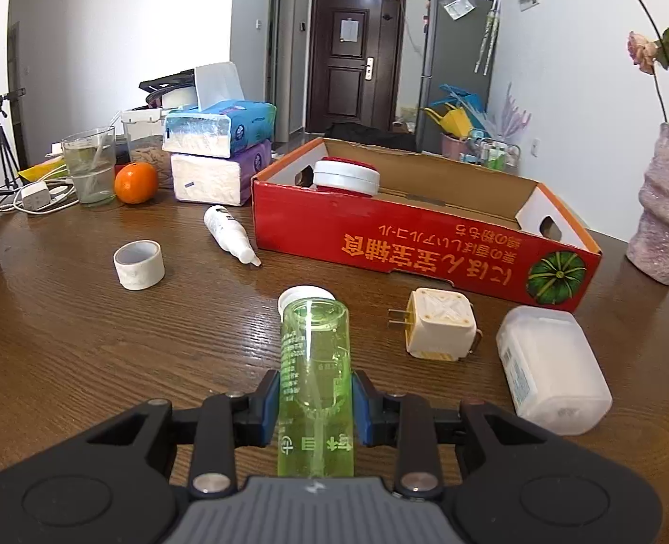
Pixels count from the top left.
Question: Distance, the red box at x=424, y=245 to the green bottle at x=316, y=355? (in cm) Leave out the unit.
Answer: 19.2

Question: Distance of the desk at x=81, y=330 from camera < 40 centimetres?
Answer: Yes.

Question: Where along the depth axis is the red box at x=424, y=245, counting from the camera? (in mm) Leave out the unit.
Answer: 301

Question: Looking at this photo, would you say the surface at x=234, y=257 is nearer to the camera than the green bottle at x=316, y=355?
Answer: No.

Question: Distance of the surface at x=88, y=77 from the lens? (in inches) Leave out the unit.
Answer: 94.7

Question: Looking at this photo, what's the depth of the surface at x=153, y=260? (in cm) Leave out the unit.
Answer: 27.9

